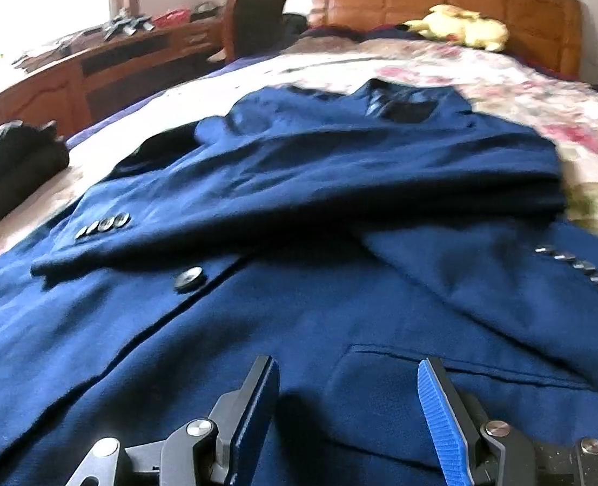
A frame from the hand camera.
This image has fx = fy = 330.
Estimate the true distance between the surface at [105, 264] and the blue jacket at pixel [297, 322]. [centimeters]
13.9
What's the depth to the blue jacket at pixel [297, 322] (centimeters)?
14.1
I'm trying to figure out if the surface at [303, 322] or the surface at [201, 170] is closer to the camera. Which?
surface at [303, 322]
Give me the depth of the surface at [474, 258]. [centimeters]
14.9
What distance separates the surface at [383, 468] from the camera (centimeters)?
8.8
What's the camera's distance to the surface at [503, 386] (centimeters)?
10.2
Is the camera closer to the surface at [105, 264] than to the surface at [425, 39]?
Yes.
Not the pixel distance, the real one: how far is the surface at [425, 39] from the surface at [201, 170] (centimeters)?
147.2
